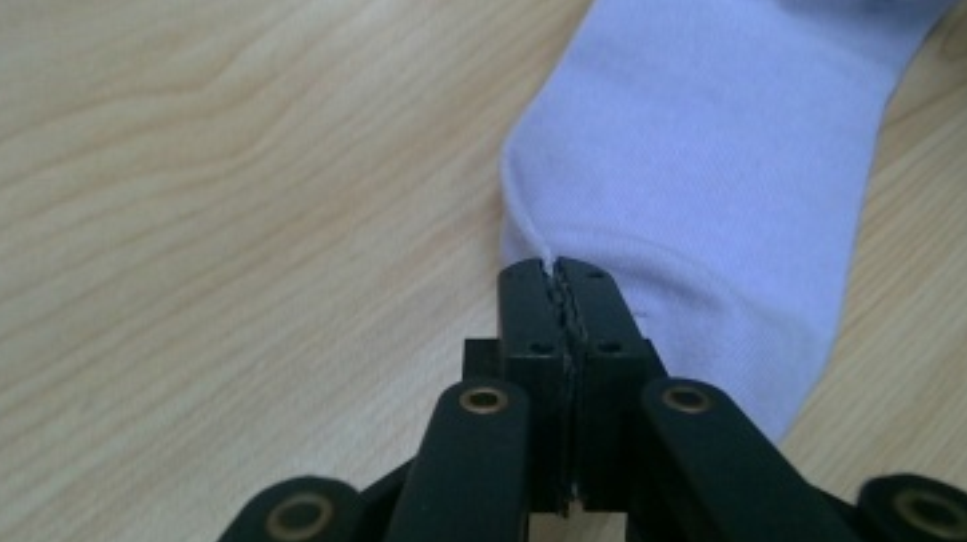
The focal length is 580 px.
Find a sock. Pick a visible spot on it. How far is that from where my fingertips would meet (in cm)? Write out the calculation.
Where the fingertips would meet: pixel (540, 285), depth: about 11.2 cm
Sock: pixel (690, 142), depth: about 13.4 cm
Ahead = object depth - fingertip depth = 13.4 - 11.2 = 2.2 cm
Right of the fingertips: about 3.7 cm
Down from the fingertips: about -3.3 cm
Total distance = sqrt(ahead^2 + right^2 + down^2) = sqrt(2.2^2 + 3.7^2 + (-3.3)^2) = 5.4 cm
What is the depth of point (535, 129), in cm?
13.2
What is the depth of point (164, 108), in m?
0.143
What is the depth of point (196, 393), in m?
0.112
